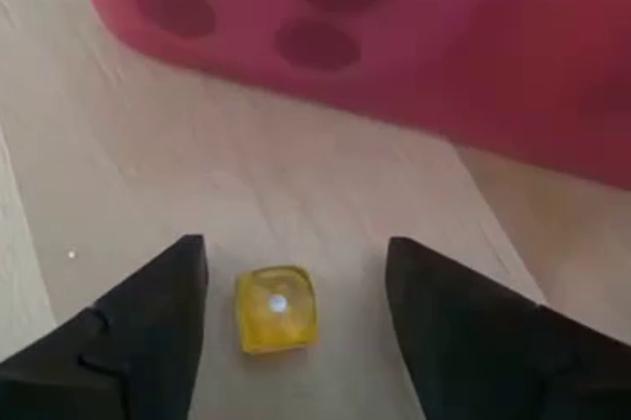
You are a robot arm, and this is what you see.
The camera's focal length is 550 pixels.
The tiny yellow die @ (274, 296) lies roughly 0.4in from the fingertips.
